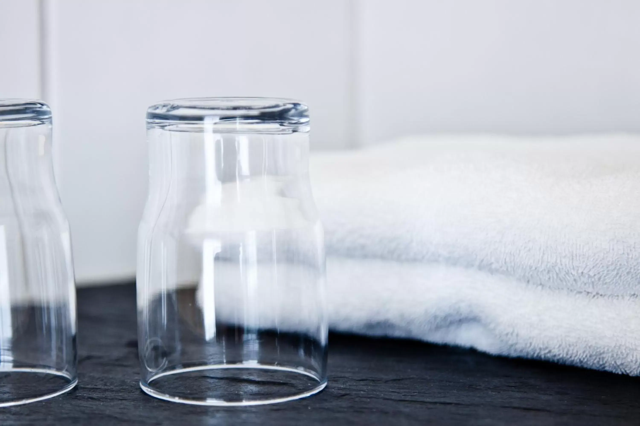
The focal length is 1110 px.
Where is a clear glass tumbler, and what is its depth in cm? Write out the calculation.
Location: (232, 254)
Opposite edges: (226, 98), (234, 402)
Span in the image = √((234 − 226)² + (402 − 98)²) = 304 px
Actual span ≈ 11.0 cm
Depth = focal length × actual span ÷ span in the image = 1110 × 11.0 ÷ 304 = 40.2 cm
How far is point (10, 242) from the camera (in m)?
0.405
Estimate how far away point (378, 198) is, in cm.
44.5
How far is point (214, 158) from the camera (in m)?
0.394
